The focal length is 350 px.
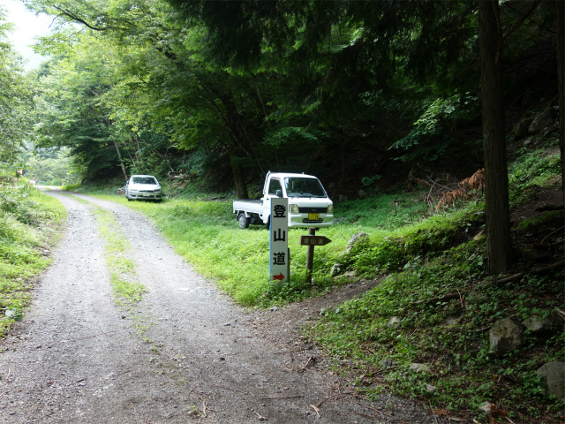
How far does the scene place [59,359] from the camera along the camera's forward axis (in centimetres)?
413

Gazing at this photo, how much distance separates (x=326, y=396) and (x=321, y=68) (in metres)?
4.93

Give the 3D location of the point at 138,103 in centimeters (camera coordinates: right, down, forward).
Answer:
(-633, -475, 1547)

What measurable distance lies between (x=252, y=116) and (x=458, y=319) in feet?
48.3

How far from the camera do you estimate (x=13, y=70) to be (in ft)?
47.1

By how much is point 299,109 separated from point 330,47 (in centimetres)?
119

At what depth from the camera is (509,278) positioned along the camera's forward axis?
171 inches

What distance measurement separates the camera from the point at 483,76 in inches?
177

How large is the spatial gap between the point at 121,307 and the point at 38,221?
7.72 metres

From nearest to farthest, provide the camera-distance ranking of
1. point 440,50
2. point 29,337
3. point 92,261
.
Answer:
point 29,337, point 440,50, point 92,261

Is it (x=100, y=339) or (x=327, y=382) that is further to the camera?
(x=100, y=339)

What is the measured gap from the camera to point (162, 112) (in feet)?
48.2

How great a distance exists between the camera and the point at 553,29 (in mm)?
8875

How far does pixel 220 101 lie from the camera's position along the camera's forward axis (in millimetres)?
14992

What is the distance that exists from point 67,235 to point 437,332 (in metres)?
11.0

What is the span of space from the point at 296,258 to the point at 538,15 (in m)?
6.05

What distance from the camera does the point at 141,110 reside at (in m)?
15.7

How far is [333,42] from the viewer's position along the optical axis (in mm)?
6734

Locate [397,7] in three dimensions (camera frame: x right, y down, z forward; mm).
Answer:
(1601, -2840, 4898)

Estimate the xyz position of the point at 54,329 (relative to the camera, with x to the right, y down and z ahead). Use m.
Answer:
(-3.23, 1.65, 4.98)

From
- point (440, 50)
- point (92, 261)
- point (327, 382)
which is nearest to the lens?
point (327, 382)

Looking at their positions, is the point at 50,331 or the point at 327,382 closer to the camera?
the point at 327,382

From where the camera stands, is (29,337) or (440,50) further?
(440,50)
